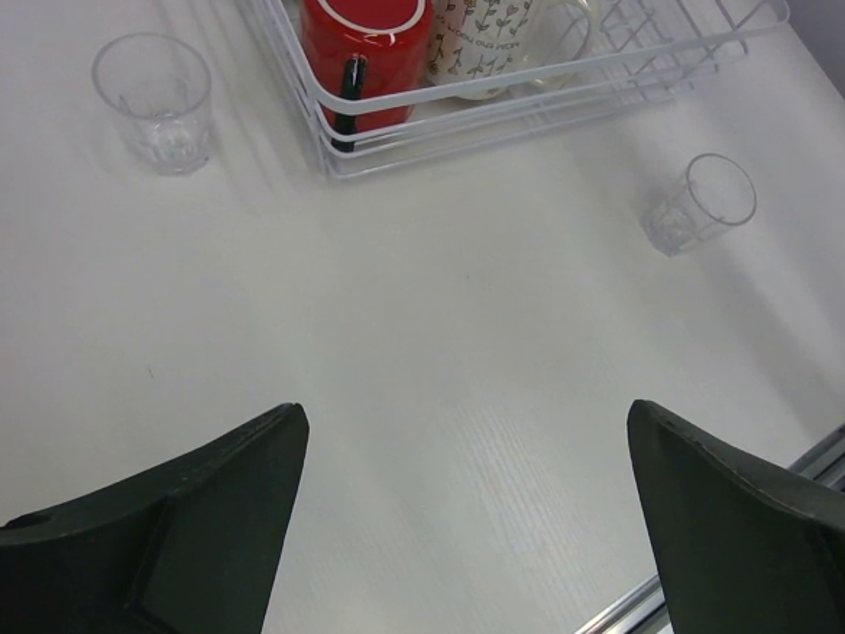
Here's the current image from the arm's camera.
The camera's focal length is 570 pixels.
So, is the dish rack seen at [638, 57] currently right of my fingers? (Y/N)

Y

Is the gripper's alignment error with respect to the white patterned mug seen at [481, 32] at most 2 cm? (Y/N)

N

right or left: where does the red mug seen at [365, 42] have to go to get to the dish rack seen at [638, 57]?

right

